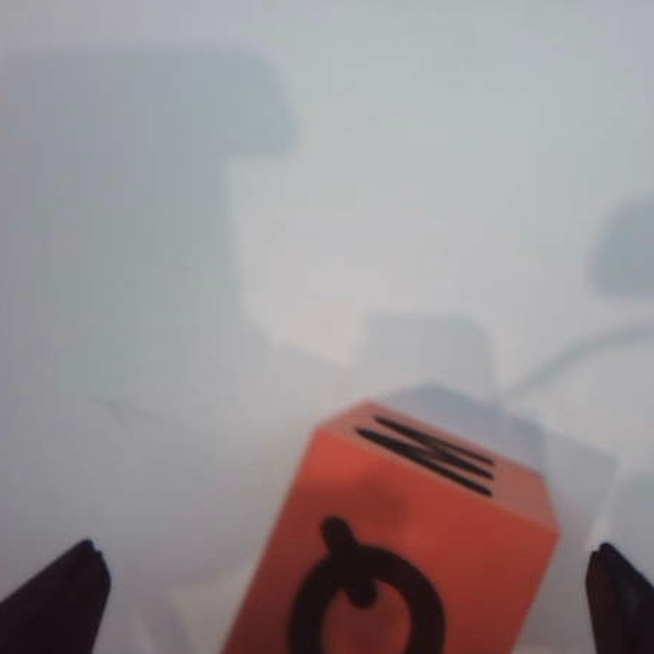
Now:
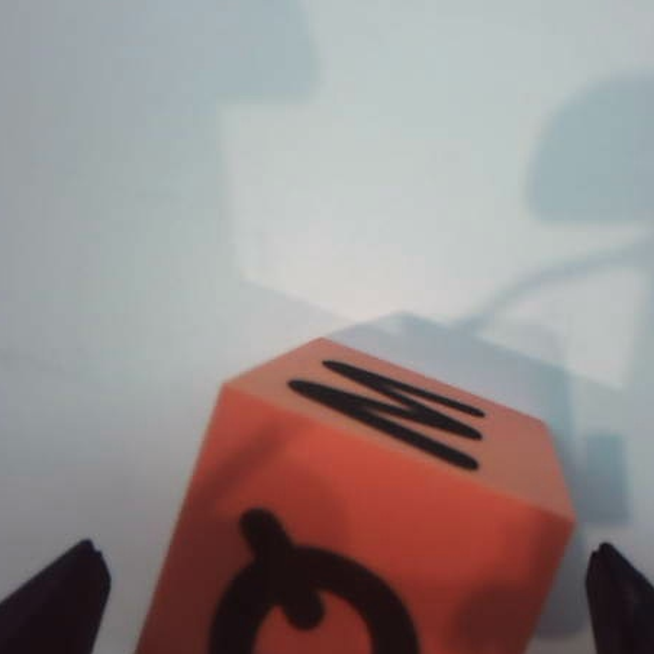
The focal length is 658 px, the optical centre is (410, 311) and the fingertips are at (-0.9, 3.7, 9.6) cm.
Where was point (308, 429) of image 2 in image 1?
[374, 461]
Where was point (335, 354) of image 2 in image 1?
[382, 413]
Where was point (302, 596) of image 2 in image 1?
[362, 582]
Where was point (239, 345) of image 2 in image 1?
[302, 405]
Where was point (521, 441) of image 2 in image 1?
[522, 482]
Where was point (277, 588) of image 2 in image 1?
[344, 576]
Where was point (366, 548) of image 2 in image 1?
[410, 548]
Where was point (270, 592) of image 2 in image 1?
[338, 579]
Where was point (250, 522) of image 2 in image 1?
[328, 526]
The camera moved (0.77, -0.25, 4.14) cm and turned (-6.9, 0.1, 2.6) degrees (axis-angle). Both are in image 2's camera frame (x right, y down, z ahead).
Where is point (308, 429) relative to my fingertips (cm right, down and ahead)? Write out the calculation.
In image 1: (374, 461)
Lens distortion: small
With the camera's turn undone = (374, 461) rotated by (6.9, -0.1, -2.6) degrees = (379, 381)
Disparity in x = 379 - 308 = 71 px
Pixels from centre = 379 - 410 = -31 px
Depth = (focal length * move right - pixels from centre * move ahead) / disparity = (658 * 0.77 - (-31) * 4.14) / 71 = (506.66 - (-128.34)) / 71 = 635 / 71 = 8.9 cm
Right of the camera = (x - centre x) * depth / focal length = (308 - 410) * 8.9 / 658 = -1.4 cm
Down from the camera = (y - centre y) * depth / focal length = (429 - 311) * 8.9 / 658 = 1.6 cm
From the fingertips = (right, down, depth) - fingertips = (-1.4, 1.6, 8.9) - (-0.9, 3.7, 9.6) = (-0.5, -2.1, -0.7) cm
Is that point where the fingertips would close? no
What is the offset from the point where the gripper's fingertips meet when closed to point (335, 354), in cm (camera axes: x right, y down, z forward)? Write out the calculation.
In image 1: (382, 413)
Lens distortion: small
With the camera's turn undone = (382, 413) rotated by (6.9, -0.1, -2.6) degrees = (384, 334)
Disparity in x = 384 - 335 = 49 px
Pixels from centre = 384 - 410 = -26 px
Depth = (focal length * move right - pixels from centre * move ahead) / disparity = (658 * 0.77 - (-26) * 4.14) / 49 = (506.66 - (-107.64)) / 49 = 614.3 / 49 = 12.5 cm
Right of the camera = (x - centre x) * depth / focal length = (335 - 410) * 12.5 / 658 = -1.4 cm
Down from the camera = (y - centre y) * depth / focal length = (354 - 311) * 12.5 / 658 = 0.8 cm
From the fingertips = (right, down, depth) - fingertips = (-1.4, 0.8, 12.5) - (-0.9, 3.7, 9.6) = (-0.5, -2.9, 2.9) cm
Is that point where the fingertips would close? no
